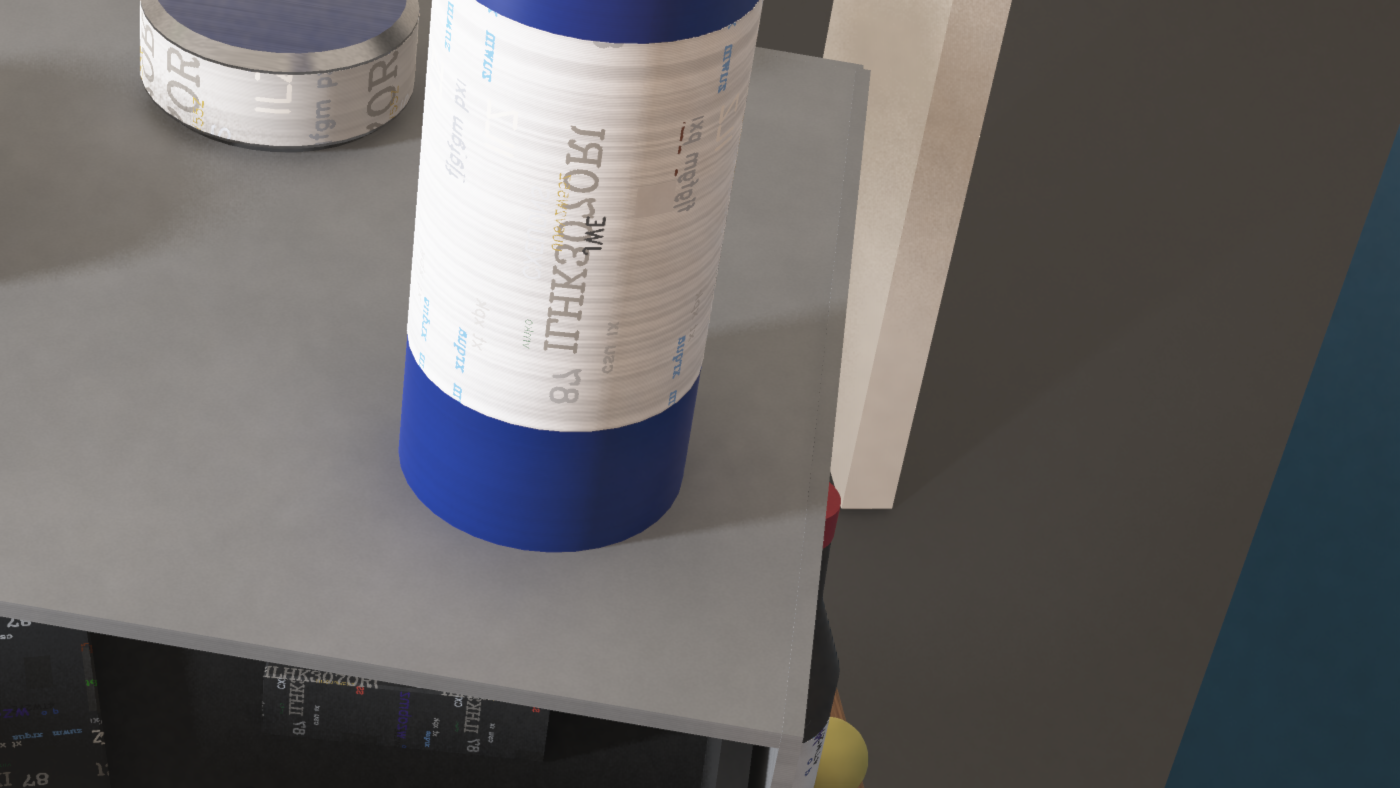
Need the farther of the spot at (1333, 94) and the spot at (737, 469) from the camera.
1) the spot at (737, 469)
2) the spot at (1333, 94)
2
Need the farther of the spot at (866, 733) and the can at pixel (280, 68) from the camera.
1) the spot at (866, 733)
2) the can at pixel (280, 68)
1
Need the farther of the spot at (858, 750) and the spot at (848, 343) from the camera.
1) the spot at (848, 343)
2) the spot at (858, 750)
1
Need the farther of the spot at (850, 756) and the spot at (928, 442) from the camera.
1) the spot at (928, 442)
2) the spot at (850, 756)
1
What's the length of the vector from the spot at (866, 733) to the spot at (848, 343)?
1) 0.8 meters
2) 0.4 meters
2
